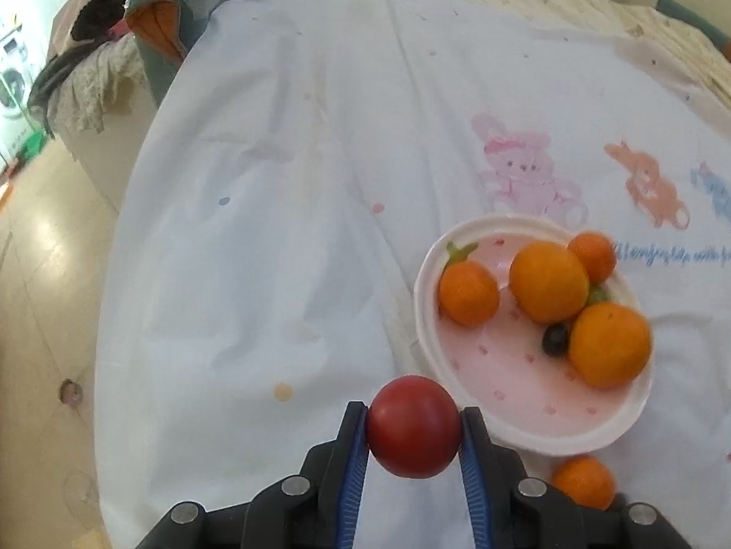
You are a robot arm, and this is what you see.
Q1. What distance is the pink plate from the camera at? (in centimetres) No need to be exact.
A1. 25

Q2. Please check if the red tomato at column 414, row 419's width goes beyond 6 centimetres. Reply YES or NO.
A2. NO

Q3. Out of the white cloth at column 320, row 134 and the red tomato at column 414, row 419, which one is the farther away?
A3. white cloth

